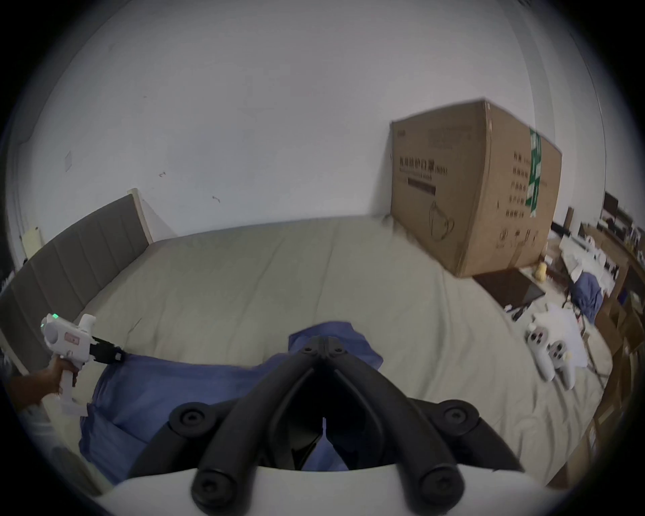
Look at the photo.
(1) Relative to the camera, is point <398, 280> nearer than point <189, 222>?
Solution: yes
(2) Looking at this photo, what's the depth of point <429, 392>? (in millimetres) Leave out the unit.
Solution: 220
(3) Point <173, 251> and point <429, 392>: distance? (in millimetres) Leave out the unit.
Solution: 1079
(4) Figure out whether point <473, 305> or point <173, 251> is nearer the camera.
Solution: point <473, 305>
